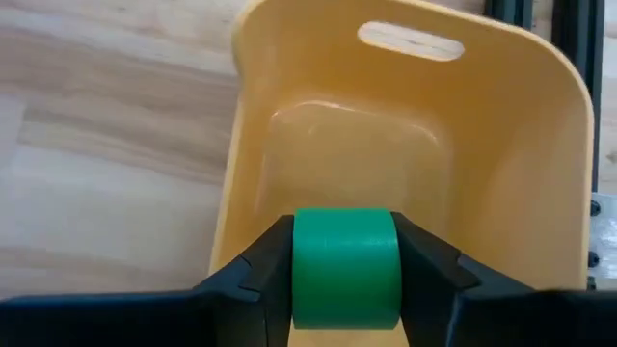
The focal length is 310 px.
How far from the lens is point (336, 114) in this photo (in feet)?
0.601

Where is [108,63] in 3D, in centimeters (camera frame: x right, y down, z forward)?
(-11.5, -6.2, 17.3)

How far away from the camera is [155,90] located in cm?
17.6

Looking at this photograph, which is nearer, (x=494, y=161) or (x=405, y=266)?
(x=405, y=266)

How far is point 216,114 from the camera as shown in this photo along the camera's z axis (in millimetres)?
180

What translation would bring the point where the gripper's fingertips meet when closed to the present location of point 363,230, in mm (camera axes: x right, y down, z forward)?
(3, -3, -21)

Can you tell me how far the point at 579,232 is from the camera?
0.120 meters

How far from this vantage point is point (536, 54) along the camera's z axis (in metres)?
0.125

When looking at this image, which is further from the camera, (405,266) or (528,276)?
(528,276)

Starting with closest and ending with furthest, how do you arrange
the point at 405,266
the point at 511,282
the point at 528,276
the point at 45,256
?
the point at 511,282 < the point at 405,266 < the point at 528,276 < the point at 45,256

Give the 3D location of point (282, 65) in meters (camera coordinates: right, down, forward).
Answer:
(-0.015, -0.053, 0.151)

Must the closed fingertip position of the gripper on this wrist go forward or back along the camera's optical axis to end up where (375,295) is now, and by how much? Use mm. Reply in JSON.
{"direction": "back", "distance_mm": 26}

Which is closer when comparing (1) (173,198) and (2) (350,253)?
(2) (350,253)

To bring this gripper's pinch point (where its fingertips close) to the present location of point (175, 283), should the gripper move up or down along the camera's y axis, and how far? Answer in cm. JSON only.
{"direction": "down", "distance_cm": 4.1}

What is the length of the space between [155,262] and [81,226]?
0.043 m

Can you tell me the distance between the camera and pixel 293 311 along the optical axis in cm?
8.5

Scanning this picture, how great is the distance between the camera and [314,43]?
143mm

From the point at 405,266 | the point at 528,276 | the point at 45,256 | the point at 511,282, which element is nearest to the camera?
the point at 511,282

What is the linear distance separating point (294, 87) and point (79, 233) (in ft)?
0.454

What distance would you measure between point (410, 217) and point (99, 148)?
17.7 centimetres

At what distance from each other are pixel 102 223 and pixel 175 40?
0.109m

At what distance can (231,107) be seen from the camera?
7.16 inches

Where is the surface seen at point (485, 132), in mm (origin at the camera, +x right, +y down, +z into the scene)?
(90, -22, 165)

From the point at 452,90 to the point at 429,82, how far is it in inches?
0.49

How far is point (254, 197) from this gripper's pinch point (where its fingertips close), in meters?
0.078

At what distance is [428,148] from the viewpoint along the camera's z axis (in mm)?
188

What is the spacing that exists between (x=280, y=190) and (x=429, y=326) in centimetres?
11.9
